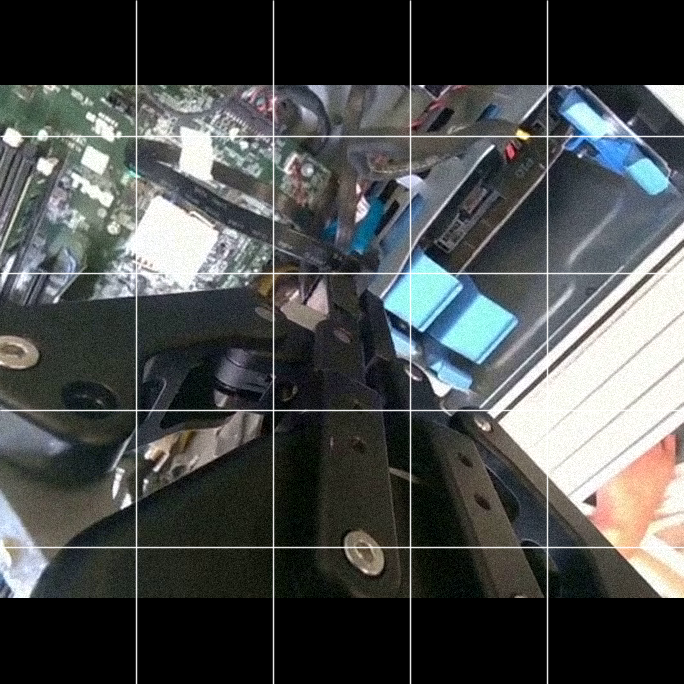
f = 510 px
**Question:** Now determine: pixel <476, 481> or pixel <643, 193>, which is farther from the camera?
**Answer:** pixel <643, 193>

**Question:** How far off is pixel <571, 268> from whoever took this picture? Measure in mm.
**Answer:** 225 millimetres

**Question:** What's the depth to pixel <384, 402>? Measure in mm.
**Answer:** 118 millimetres

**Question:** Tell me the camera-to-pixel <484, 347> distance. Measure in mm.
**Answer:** 215 millimetres

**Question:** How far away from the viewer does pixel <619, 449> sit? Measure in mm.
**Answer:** 474 millimetres

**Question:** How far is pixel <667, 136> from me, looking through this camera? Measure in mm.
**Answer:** 170 millimetres

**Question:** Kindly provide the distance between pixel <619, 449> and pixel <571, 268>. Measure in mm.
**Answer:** 322 millimetres

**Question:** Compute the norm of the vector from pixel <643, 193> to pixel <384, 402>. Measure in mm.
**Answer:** 160 millimetres

